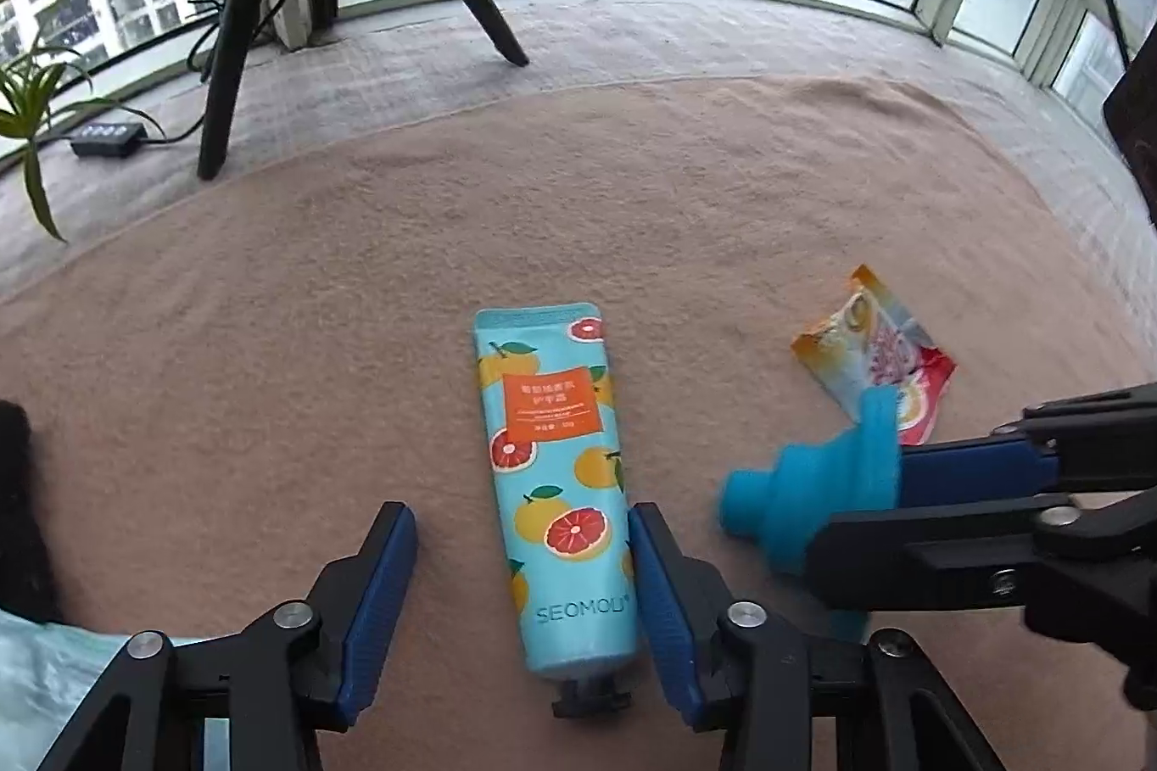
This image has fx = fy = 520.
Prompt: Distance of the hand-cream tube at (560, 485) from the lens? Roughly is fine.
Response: 5 inches

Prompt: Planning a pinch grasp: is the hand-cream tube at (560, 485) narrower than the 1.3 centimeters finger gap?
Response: no

